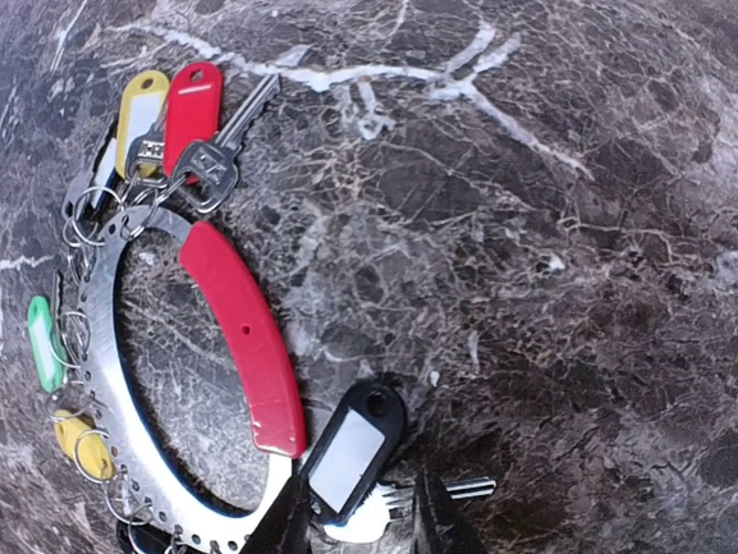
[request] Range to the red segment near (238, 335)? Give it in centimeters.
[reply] Roughly 12.9 cm from the viewpoint.
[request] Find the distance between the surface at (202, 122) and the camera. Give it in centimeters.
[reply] About 14.2 cm.
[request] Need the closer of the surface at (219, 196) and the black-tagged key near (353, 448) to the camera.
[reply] The black-tagged key near (353, 448) is nearer the lens.
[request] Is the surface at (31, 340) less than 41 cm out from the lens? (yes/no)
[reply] Yes.
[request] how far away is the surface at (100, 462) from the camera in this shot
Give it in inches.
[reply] 5.7 in.
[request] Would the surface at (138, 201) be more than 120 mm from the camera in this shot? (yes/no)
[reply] Yes.
